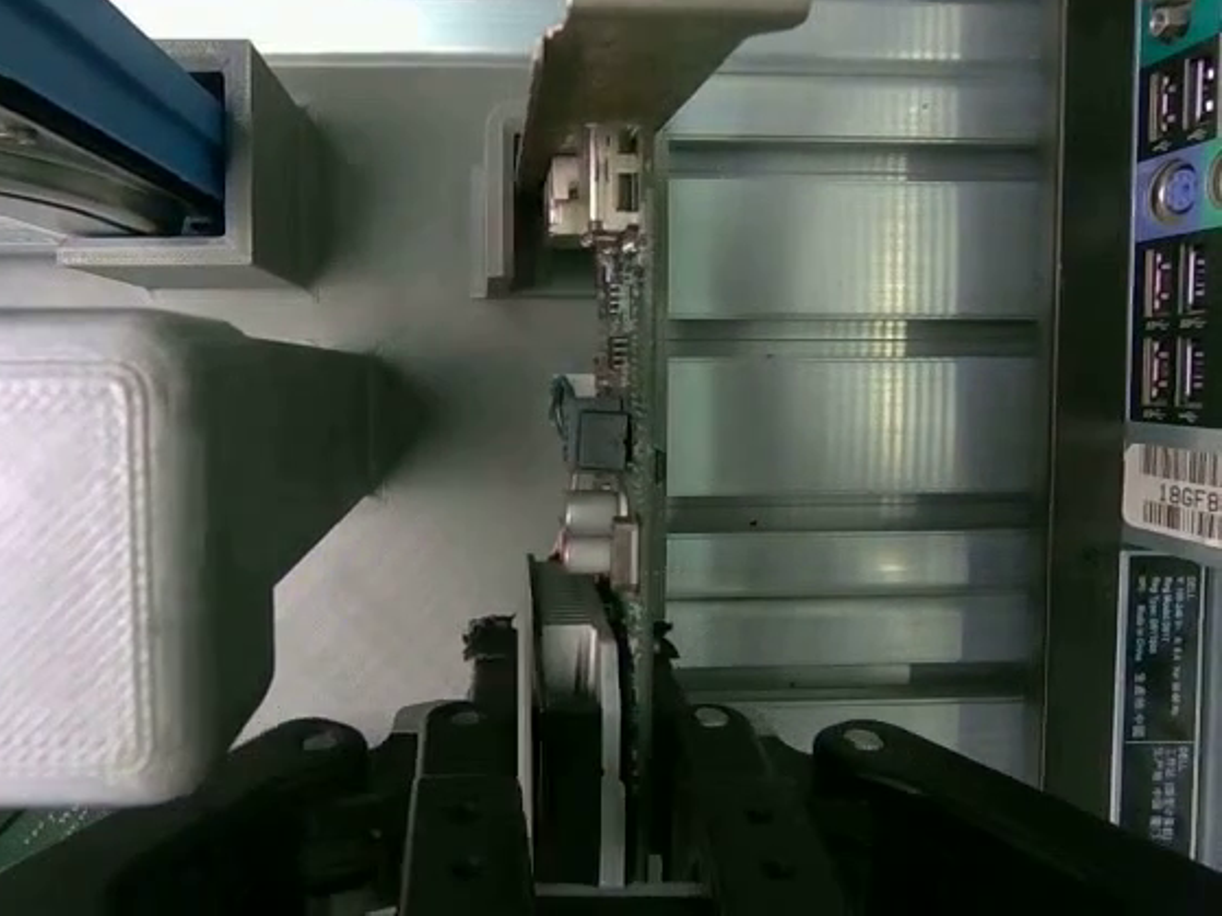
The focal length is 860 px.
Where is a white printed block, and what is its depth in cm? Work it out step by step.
Position in the image: (22, 547)
Edge pixels: (95, 313), (95, 805)
Apparent size = 805 − 313 = 492 px
True size ≈ 2.7 cm
Depth = focal length × true size ÷ apparent size = 860 × 2.7 ÷ 492 = 4.7 cm
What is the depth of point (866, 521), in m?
0.19
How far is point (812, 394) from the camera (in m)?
0.19
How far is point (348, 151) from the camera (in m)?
0.18
